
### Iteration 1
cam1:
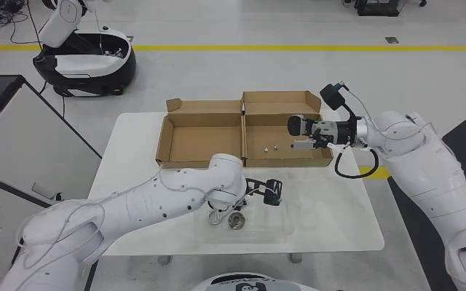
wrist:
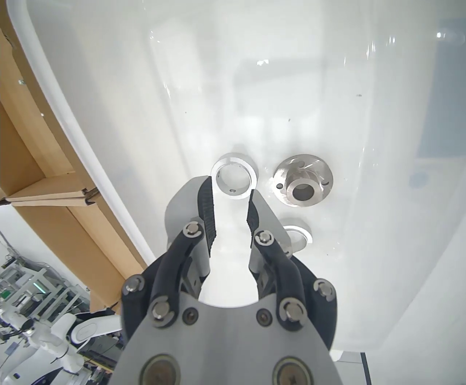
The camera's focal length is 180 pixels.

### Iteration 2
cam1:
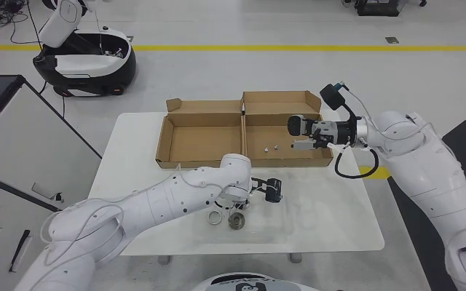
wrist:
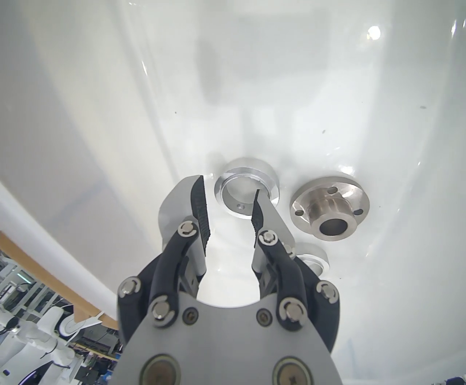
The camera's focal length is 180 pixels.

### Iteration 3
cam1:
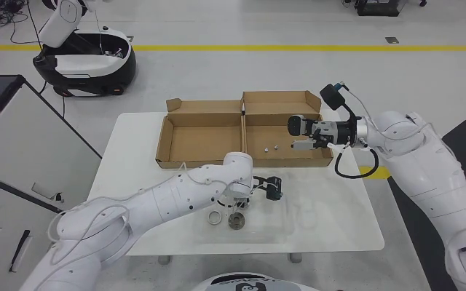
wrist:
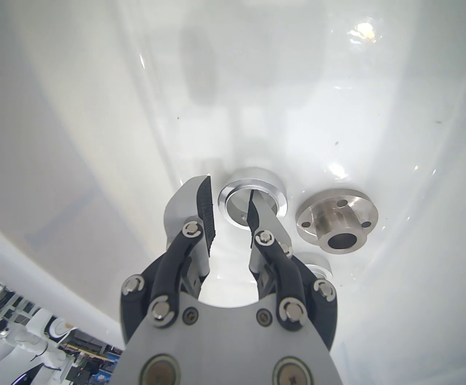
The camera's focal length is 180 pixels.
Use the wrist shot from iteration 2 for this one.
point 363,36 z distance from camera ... 7.6 centimeters.
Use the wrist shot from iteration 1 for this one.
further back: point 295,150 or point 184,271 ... Point 295,150.
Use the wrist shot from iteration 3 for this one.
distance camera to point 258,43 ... 7.9 centimeters.
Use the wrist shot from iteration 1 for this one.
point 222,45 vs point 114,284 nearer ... Point 222,45.
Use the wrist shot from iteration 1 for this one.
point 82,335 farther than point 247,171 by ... 100.4 centimeters.
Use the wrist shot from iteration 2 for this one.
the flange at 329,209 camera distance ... 11.5 centimeters.
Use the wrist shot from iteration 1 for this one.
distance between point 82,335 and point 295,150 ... 186.6 centimeters.
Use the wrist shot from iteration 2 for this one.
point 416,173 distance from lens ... 11.0 centimeters.
